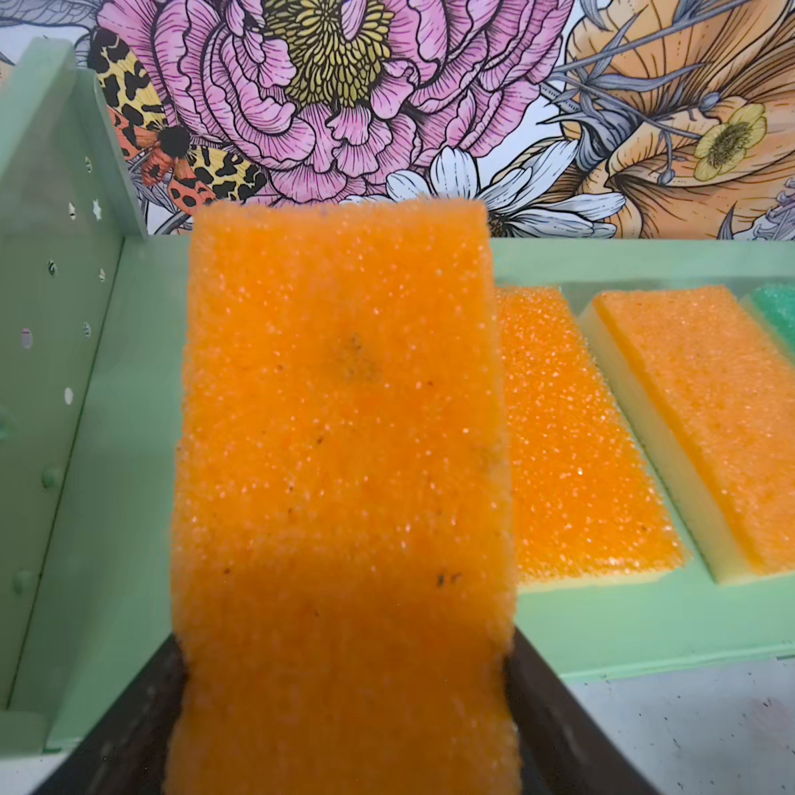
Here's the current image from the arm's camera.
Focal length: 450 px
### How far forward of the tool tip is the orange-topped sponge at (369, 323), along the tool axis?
Something like 0.8 inches.

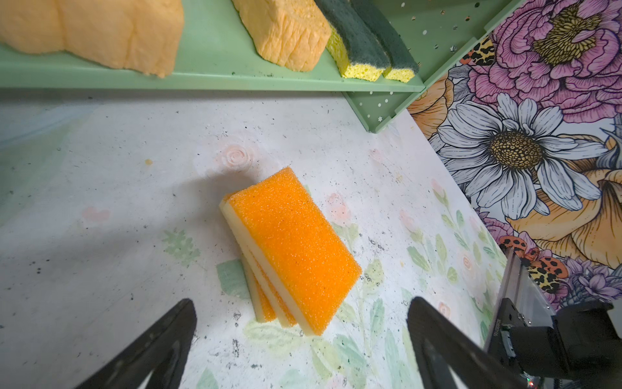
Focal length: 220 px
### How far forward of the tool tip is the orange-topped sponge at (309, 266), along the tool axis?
Something like 2.7 inches.

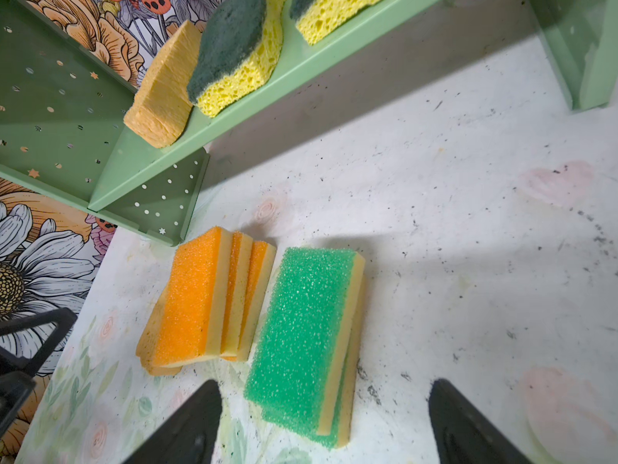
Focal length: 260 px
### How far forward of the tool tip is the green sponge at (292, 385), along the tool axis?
Something like 2.2 inches.

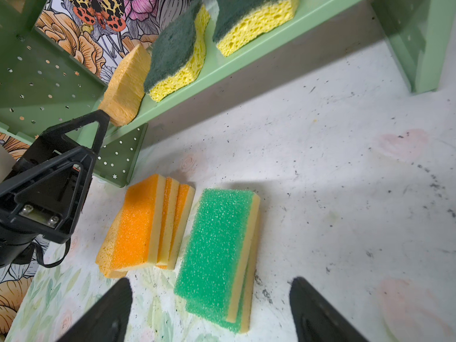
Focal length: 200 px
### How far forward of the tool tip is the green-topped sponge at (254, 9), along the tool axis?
Something like 4.7 inches.

